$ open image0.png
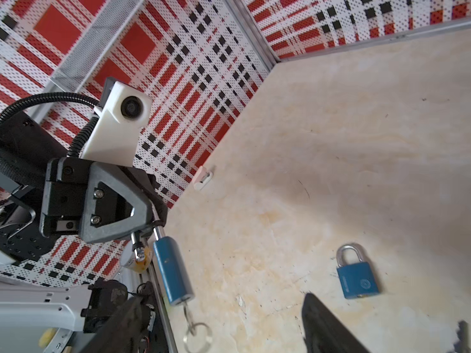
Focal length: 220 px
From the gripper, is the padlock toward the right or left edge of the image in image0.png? right
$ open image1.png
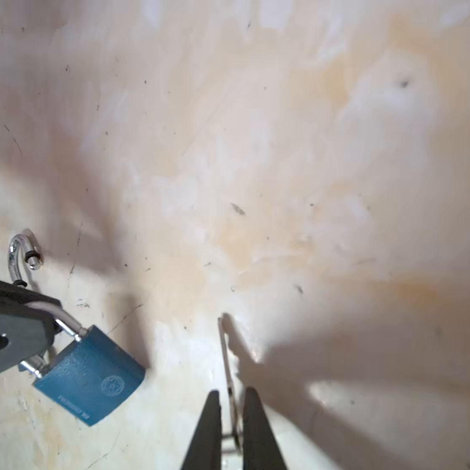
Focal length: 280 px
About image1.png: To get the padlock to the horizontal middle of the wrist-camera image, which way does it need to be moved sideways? right
